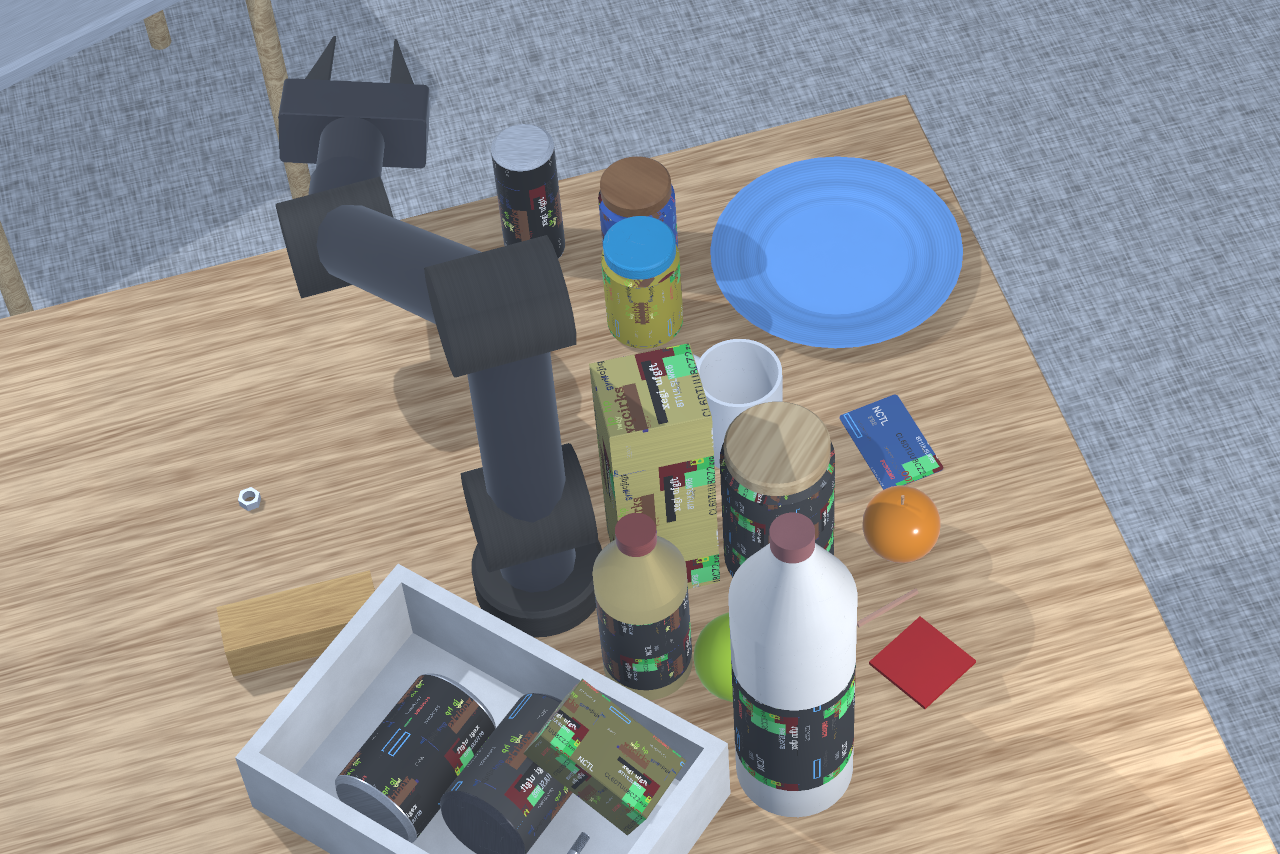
What's the depth of the nut seen at [247, 494] in this frame?
About 214 centimetres

How far does the box seen at [659, 451] lie from the point of view of this shot?
About 191 centimetres

How far does the camera sit from the jar seen at [642, 282]?
About 214 centimetres

